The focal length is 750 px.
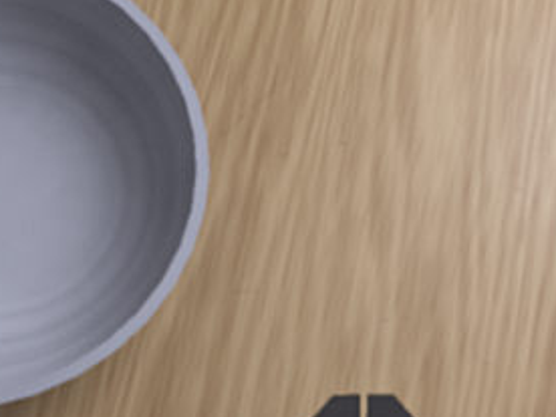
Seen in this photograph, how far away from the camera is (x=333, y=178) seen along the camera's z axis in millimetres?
221

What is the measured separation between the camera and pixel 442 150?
22.4 cm

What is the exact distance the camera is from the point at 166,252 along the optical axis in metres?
0.193

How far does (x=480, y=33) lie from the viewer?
233 millimetres

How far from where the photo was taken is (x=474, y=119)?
22.6cm

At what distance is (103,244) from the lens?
0.211 m
